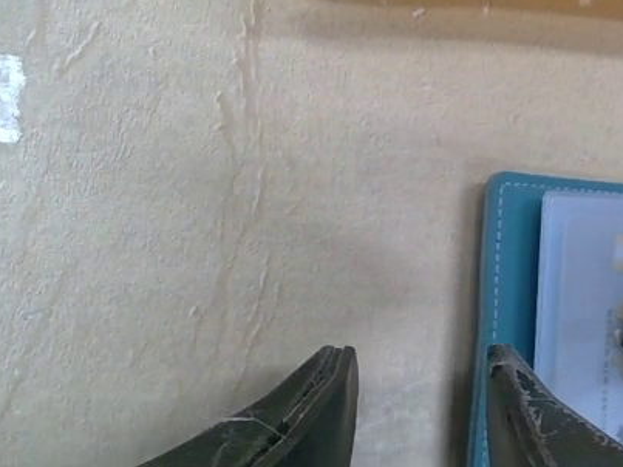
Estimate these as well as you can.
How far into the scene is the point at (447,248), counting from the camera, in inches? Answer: 6.9in.
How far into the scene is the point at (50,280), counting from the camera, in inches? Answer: 6.1in.
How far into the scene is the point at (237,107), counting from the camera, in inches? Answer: 6.3in.
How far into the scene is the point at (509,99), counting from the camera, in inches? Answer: 7.0in.
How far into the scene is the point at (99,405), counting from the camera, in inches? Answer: 6.2in.
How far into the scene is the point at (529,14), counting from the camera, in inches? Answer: 6.9in.
